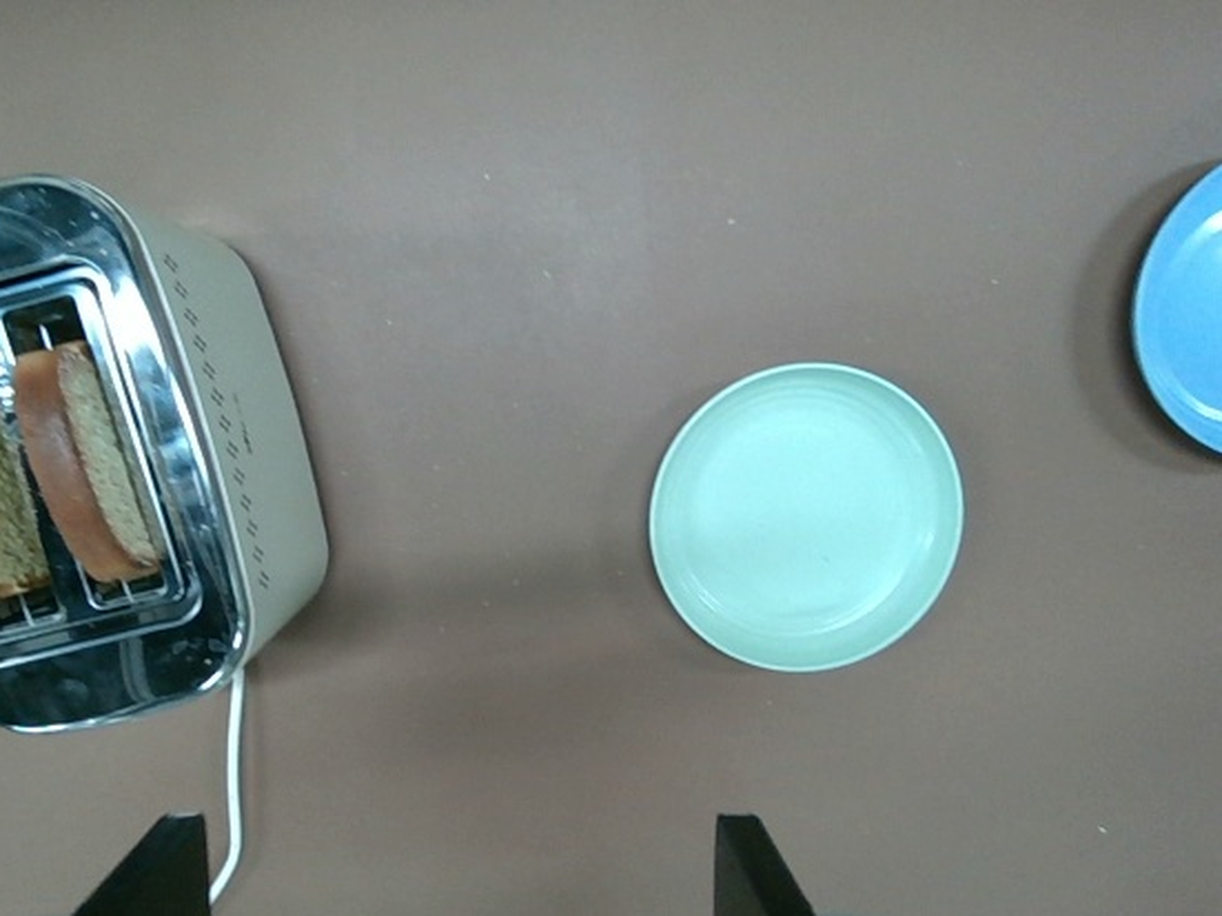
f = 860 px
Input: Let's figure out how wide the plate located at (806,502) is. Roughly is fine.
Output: Approximately 20 cm
